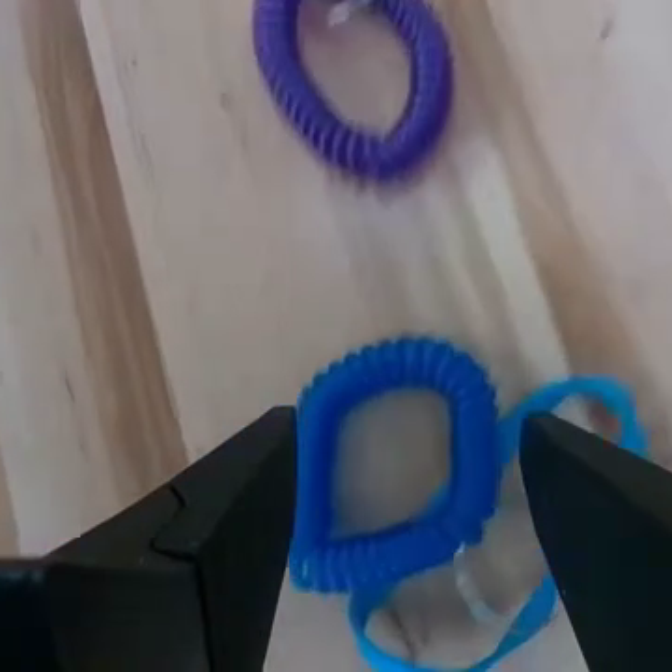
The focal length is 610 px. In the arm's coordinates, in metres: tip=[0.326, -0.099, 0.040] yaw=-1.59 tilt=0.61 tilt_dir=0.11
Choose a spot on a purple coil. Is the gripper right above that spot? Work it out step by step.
Purple coil: at (379, 157)
Going straight down, the gripper lands at: (410, 455)
Error right in the picture ~ -0.004 m
Error up in the picture ~ 0.065 m
Picture right, in the arm's axes = (cos(yaw), sin(yaw)) = (cos(-1.59), sin(-1.59)) = (-0.019, -1.000)
Picture up, in the arm's axes = (-sin(yaw), cos(yaw)) = (1.000, -0.019)
Move = error right * picture right + error up * picture up = -0.004 * (-0.019, -1.000) + 0.065 * (1.000, -0.019) = (0.065, 0.003) m
New position = tip + move = (0.326, -0.099) + (0.065, 0.003) = (0.391, -0.096) m
Length of the move = sqrt(0.065**2 + 0.003**2) = 0.065 m
Lined up (within 0.02 m)? 0.065 >= 0.02, so no
